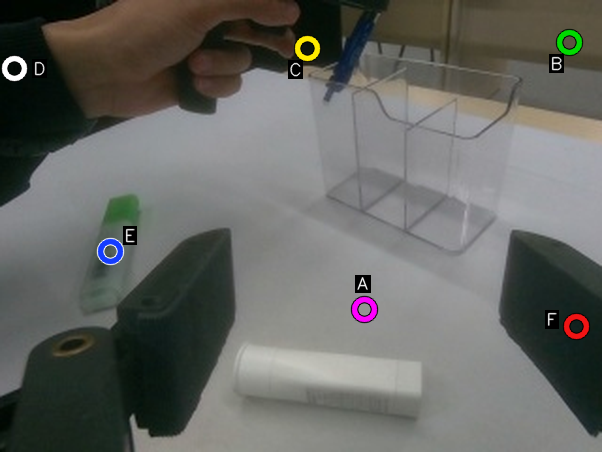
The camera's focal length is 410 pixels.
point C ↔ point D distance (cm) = 113.6
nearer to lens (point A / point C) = point A
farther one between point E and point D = point E
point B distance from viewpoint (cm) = 134.7
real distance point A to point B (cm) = 157.8
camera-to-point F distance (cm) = 7.1
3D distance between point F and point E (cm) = 29.3
